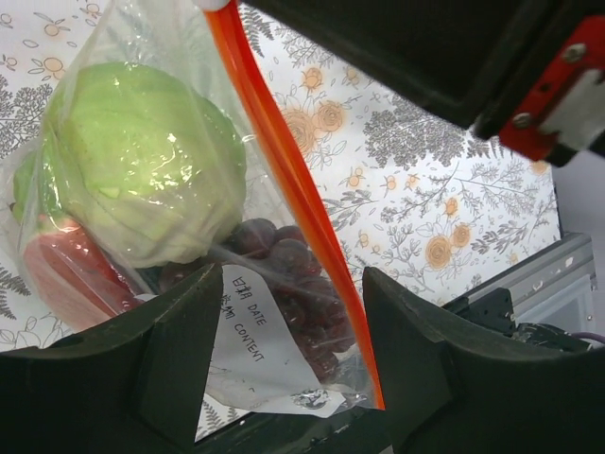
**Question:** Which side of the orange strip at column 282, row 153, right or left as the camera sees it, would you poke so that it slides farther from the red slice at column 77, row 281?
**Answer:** Left.

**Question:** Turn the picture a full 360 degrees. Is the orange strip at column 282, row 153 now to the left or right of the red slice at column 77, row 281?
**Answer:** Right.

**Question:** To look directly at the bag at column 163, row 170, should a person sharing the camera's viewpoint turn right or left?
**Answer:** Left.

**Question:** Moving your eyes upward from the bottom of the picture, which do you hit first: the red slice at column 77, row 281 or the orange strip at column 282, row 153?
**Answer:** The red slice.

